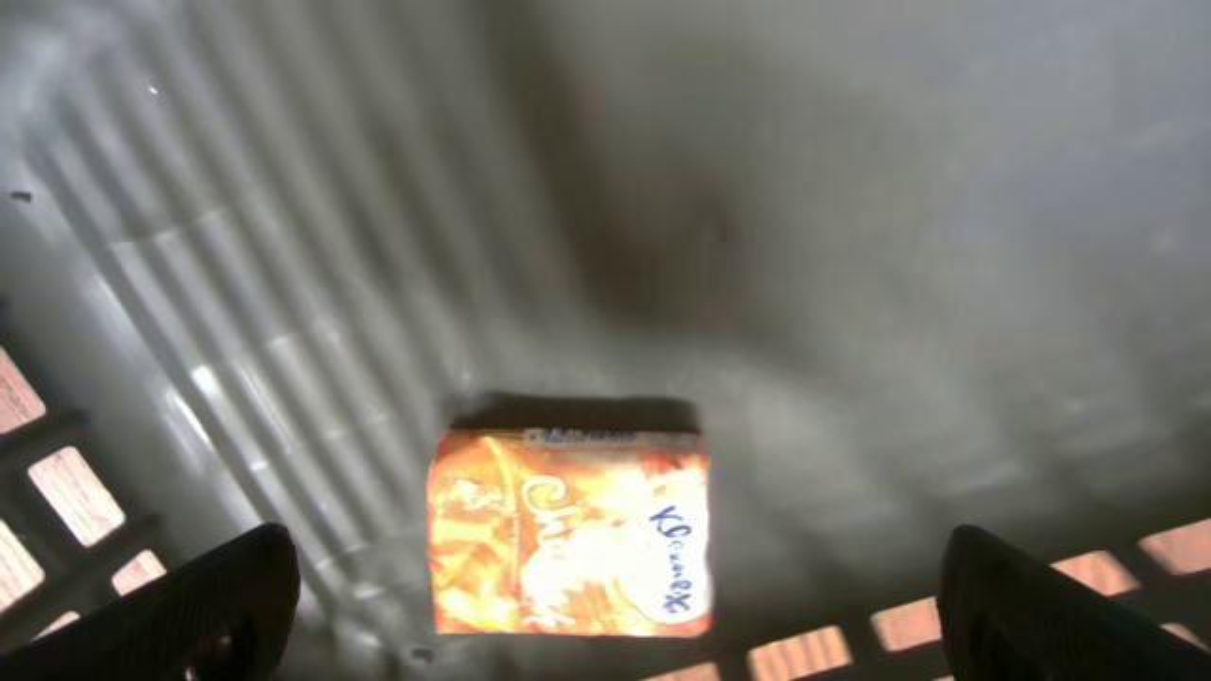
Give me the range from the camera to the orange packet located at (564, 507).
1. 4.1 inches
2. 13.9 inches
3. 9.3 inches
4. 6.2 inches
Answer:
4
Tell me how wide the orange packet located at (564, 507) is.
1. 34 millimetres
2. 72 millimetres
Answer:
2
